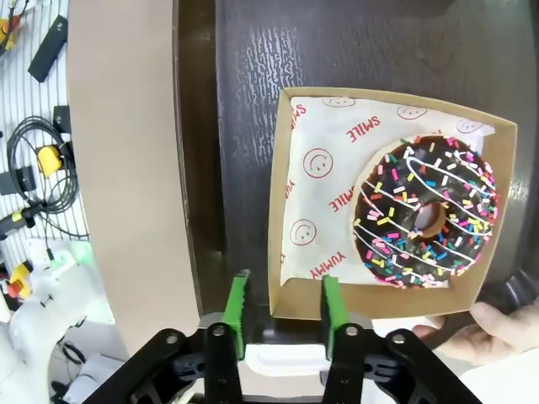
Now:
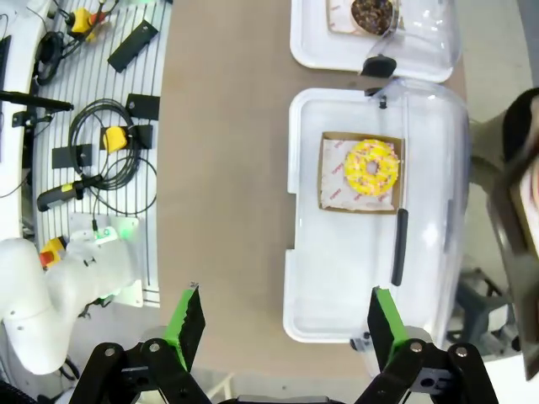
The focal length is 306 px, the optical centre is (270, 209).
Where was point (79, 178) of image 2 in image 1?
[27, 204]
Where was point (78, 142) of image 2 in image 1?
[18, 165]
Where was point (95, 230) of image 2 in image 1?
[52, 259]
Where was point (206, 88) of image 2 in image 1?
[116, 107]
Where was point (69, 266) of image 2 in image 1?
[26, 314]
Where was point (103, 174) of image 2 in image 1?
[47, 198]
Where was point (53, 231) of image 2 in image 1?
[18, 256]
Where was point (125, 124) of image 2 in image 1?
[56, 142]
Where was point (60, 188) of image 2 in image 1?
[10, 217]
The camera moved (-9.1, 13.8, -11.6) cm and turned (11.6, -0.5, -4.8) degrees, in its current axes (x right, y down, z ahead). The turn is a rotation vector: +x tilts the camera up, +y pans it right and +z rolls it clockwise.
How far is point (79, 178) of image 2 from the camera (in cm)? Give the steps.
In image 1: (27, 204)
Lens distortion: too large to triangulate
Depth ≈ 70.8 cm
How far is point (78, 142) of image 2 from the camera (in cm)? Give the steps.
In image 1: (18, 165)
Lens distortion: too large to triangulate
Depth ≈ 70.8 cm
